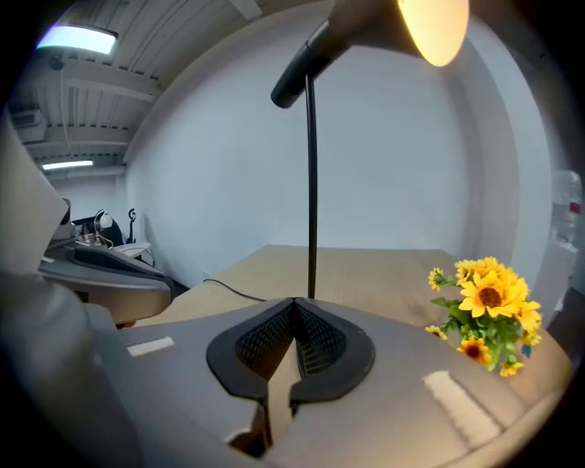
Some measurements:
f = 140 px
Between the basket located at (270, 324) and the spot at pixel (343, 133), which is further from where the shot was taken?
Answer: I don't see the basket anywhere in the frame.
I wonder if the thin stem located at (311, 183) is further away from the camera than the spot at pixel (369, 218). Write 1 for yes and 0 for no.
Answer: 0
Checking: how far is the spot at pixel (227, 207) from my camera right now (centimeters)?
Answer: Around 91.3cm.
Please determine how far apart the spot at pixel (366, 272) and the spot at pixel (302, 259) are. Answer in centimeters.
Answer: About 27.3cm.
